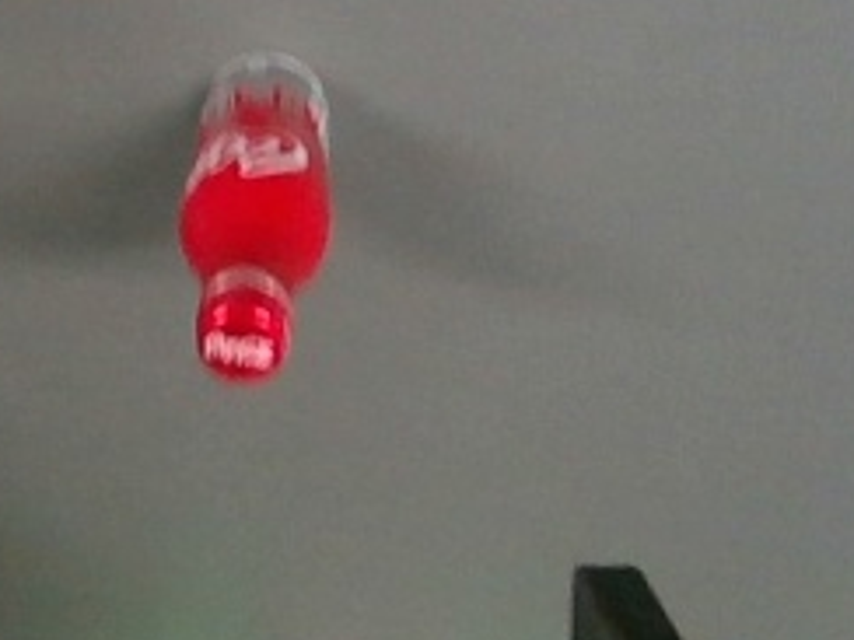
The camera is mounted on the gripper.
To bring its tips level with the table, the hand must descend 40 cm.
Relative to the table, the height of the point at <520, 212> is 0 cm.
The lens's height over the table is 53 cm.
